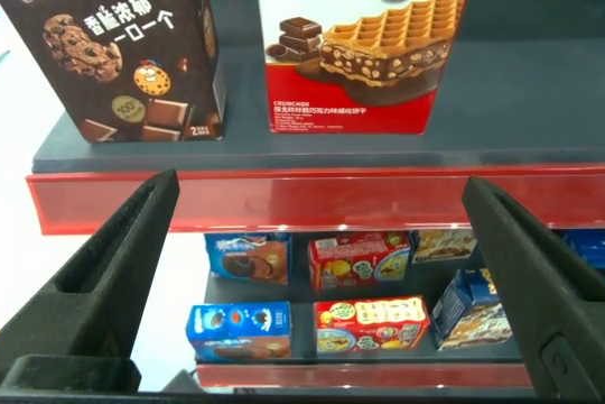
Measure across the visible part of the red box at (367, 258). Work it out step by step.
Physical span: about 14.3 cm
Edges: (309, 264), (408, 254)
Span in the image = sqrt((408 - 309)^2 + (264 - 254)^2) = 100 px
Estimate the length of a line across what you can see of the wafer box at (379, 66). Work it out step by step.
Physical span: about 9.0 cm
Edges: (266, 66), (444, 66)
Span in the image = 444 - 266 = 178 px
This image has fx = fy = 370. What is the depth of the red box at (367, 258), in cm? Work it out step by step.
Distance = focal length * physical span / span in the image = 370 * 14.3 / 100 = 52.9 cm
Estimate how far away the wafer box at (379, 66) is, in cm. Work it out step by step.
Distance = focal length * physical span / span in the image = 370 * 9.0 / 178 = 18.7 cm
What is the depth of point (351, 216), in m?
0.215
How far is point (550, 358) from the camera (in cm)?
8.4
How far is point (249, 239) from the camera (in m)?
0.522
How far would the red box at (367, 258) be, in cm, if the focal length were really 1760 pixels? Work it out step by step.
Distance = focal length * physical span / span in the image = 1760 * 14.3 / 100 = 251.7 cm
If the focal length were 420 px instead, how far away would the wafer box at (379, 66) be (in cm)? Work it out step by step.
Distance = focal length * physical span / span in the image = 420 * 9.0 / 178 = 21.2 cm
